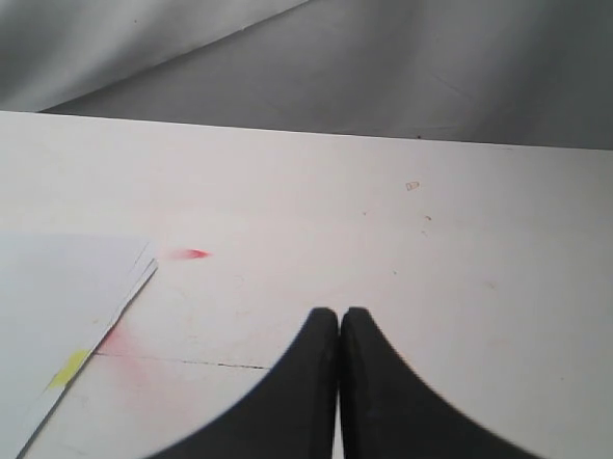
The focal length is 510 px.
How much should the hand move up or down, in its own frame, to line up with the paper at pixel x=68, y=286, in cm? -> It's 10.5 cm down.
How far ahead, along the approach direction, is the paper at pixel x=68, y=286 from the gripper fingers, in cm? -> Still 25.6 cm.
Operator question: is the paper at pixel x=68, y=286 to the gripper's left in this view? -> yes
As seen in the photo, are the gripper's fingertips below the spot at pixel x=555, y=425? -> No.
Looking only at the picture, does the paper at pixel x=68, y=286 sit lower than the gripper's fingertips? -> No.
